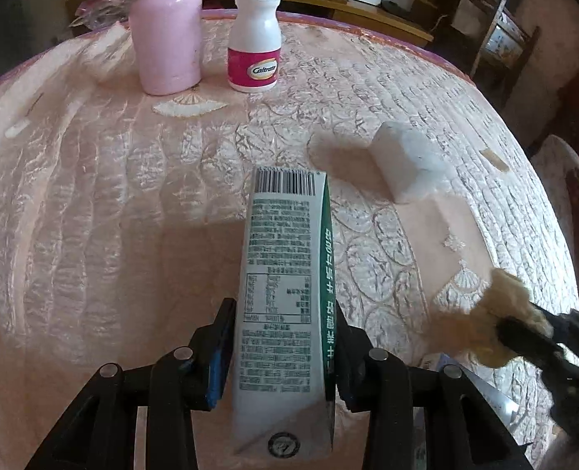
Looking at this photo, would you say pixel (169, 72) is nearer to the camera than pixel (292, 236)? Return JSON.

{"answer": false}

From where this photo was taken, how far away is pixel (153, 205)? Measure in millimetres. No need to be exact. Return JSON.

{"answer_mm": 148}

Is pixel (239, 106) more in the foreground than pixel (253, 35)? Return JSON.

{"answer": false}

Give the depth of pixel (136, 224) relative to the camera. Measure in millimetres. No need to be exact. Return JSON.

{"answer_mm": 140}

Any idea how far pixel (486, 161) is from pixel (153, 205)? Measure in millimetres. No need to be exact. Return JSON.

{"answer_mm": 371}

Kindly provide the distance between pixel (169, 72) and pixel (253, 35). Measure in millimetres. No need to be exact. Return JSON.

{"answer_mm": 83}

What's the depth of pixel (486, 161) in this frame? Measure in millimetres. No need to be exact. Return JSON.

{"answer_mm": 253}

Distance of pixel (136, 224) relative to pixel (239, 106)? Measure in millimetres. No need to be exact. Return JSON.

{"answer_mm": 136}

